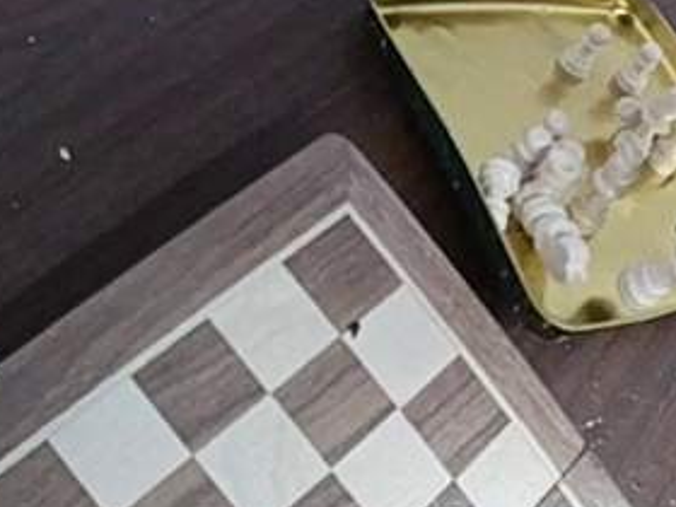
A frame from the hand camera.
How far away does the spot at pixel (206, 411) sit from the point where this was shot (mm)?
234 mm
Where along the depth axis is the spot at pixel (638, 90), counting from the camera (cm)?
38.7 cm
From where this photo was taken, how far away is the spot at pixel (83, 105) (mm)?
291 mm
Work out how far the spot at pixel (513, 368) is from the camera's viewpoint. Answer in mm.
276 mm
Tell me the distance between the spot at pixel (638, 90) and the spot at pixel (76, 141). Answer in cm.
26.9 cm
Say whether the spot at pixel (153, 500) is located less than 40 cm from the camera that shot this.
yes
